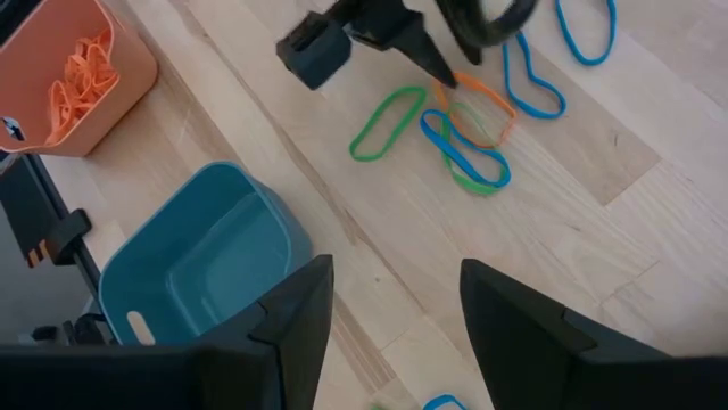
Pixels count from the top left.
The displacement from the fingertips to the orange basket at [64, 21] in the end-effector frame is 30.2cm left, 10.0cm up and 29.7cm forward.
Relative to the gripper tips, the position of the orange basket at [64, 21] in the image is higher.
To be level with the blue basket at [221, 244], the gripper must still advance 19.4cm.
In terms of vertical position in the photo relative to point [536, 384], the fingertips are further up.
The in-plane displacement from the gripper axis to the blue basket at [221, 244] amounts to 13.7cm left and 8.8cm down.
